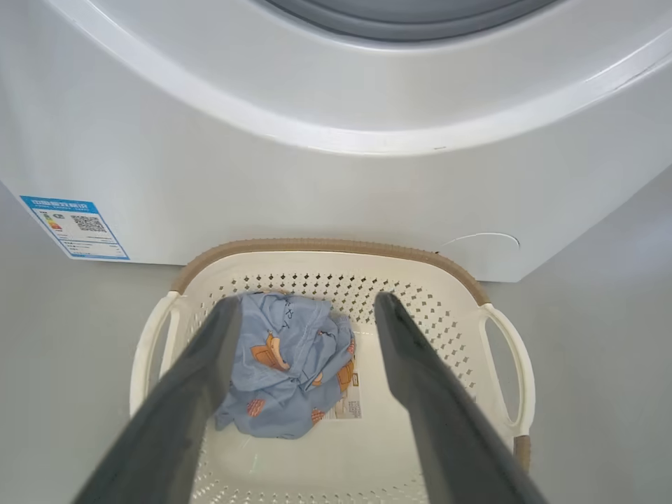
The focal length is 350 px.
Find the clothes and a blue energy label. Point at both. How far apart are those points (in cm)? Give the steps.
Clothes: at (284, 377), depth ≈ 32.7 cm
Blue energy label: at (74, 228), depth ≈ 32.9 cm
Offset in the image plane ≈ 24.7 cm
Depth offset = 32.9 − 32.7 = 0.2 cm
Distance = √(offset in the image plane² + depth offset²) = √(24.7² + 0.2²) = 24.7 cm
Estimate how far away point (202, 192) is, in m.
0.291
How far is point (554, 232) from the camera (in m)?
0.360
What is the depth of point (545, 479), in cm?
34.8
